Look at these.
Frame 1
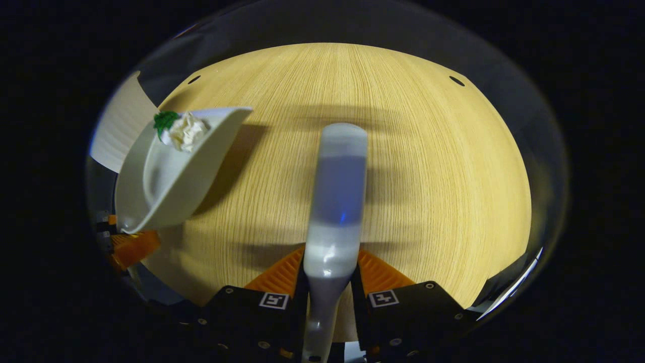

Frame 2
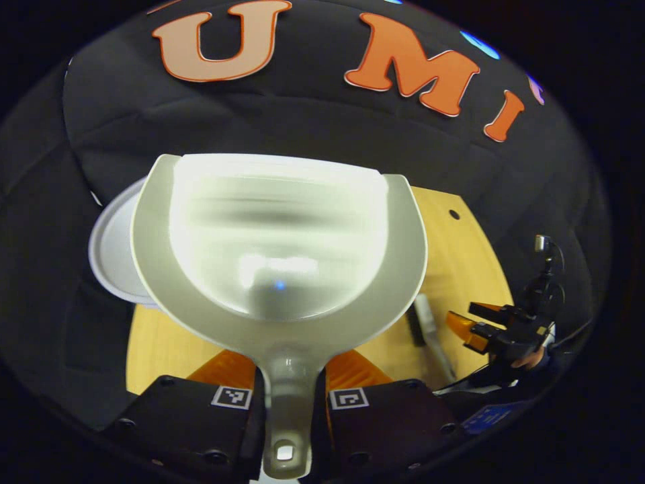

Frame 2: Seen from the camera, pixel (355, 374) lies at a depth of 9 centimeters.
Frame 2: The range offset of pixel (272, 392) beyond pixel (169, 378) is 2 centimeters.
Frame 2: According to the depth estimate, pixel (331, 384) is 8 centimeters from the camera.
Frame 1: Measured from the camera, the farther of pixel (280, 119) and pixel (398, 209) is pixel (280, 119).
